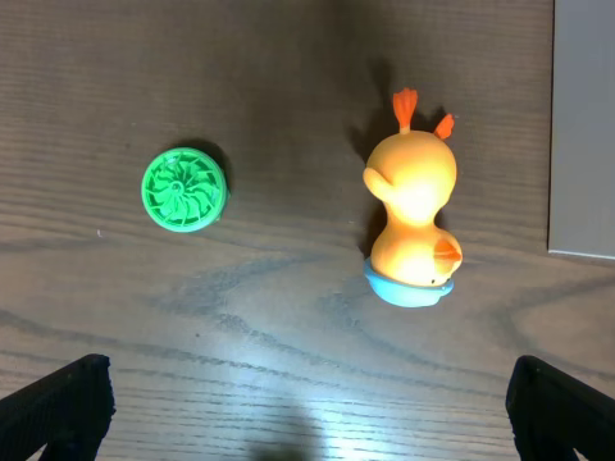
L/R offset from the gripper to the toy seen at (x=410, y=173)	right 6.0 cm
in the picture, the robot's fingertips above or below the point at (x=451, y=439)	above
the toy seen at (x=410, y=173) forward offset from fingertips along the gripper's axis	15.3 cm
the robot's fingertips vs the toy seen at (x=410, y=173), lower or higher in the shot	lower
